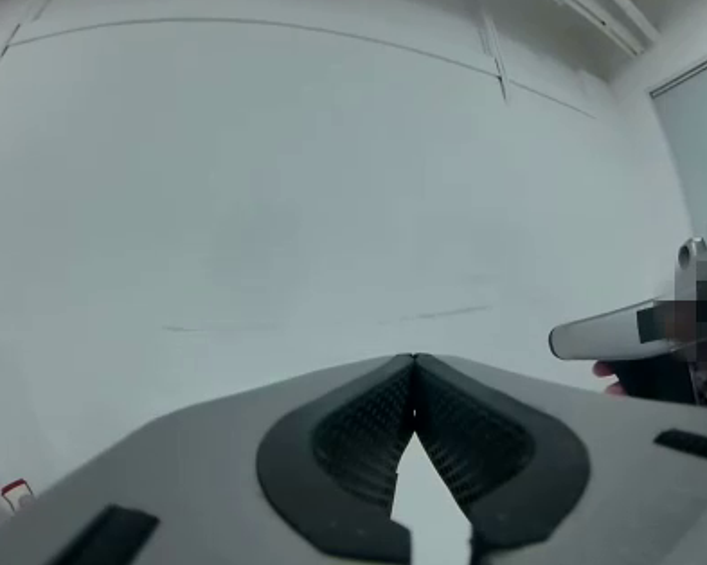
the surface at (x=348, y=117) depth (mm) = 769
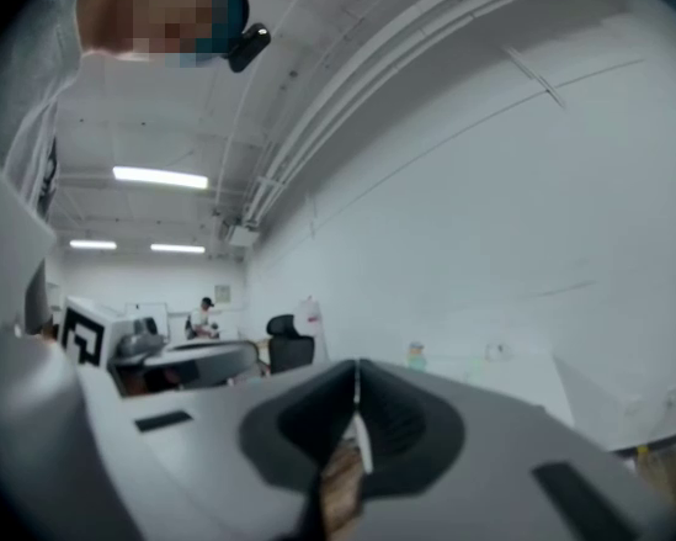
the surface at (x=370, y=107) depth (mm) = 1415
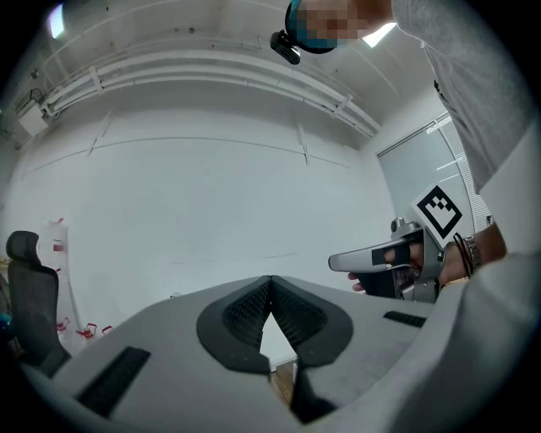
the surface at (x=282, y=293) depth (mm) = 87
